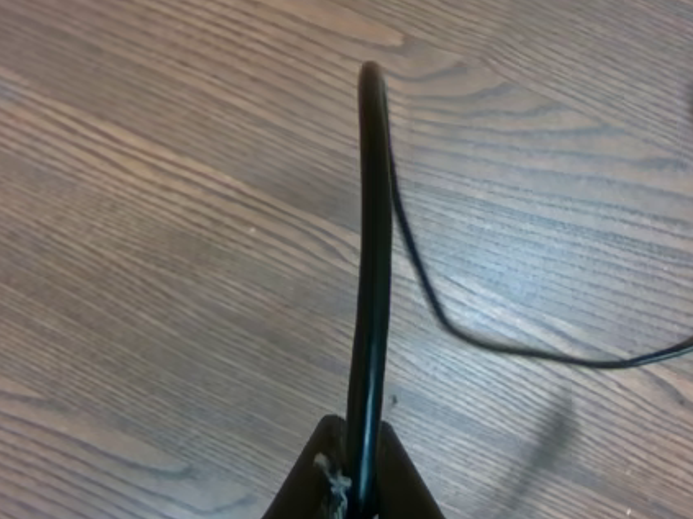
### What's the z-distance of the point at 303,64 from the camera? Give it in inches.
12.6 inches

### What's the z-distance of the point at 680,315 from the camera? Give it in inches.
12.0 inches

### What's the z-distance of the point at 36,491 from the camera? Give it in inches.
12.2 inches

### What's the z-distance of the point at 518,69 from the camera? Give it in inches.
12.5 inches

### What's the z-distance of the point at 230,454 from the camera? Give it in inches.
12.1 inches

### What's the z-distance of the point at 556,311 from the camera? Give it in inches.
12.1 inches

